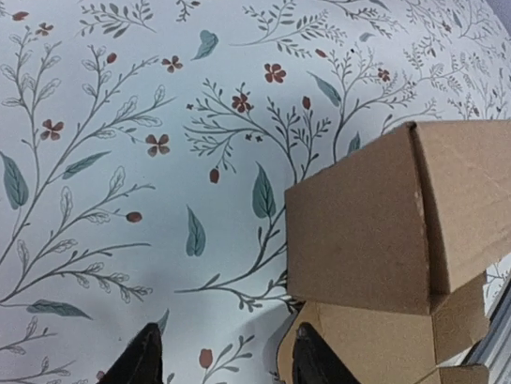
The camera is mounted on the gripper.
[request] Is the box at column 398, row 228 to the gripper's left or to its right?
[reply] right
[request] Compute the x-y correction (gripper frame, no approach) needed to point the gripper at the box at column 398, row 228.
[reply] right: 0.058 metres / up: 0.029 metres
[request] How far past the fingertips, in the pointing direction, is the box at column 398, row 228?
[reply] 0.019 metres
